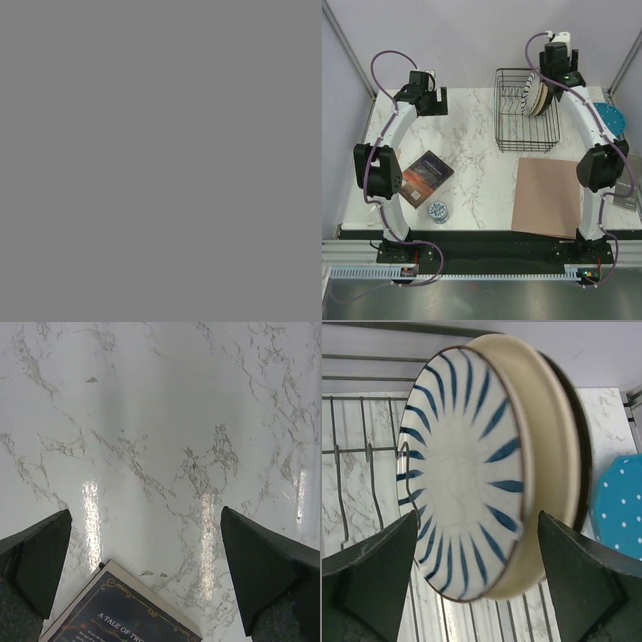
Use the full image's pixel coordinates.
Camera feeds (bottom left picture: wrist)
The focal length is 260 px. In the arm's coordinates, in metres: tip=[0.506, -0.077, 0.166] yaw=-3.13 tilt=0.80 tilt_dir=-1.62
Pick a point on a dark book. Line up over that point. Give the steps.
Dark book: at (124, 615)
Where the gripper would land: (138, 489)
Error right in the image ~ -0.018 m
Error up in the image ~ -0.142 m
Image right, in the arm's axes = (cos(yaw), sin(yaw)) = (cos(-3.13), sin(-3.13)) = (-1.000, -0.012)
Image up, in the arm's axes = (-sin(yaw), cos(yaw)) = (0.012, -1.000)
Move = error right * image right + error up * image up = -0.018 * (-1.000, -0.012) + (-0.142) * (0.012, -1.000) = (0.016, 0.142) m
Goal = tip + move = (0.506, -0.077) + (0.016, 0.142) = (0.522, 0.065) m
Distance to move = sqrt(0.016**2 + 0.142**2) = 0.143 m
Lined up already (within 0.02 m)? 0.143 >= 0.02, so no
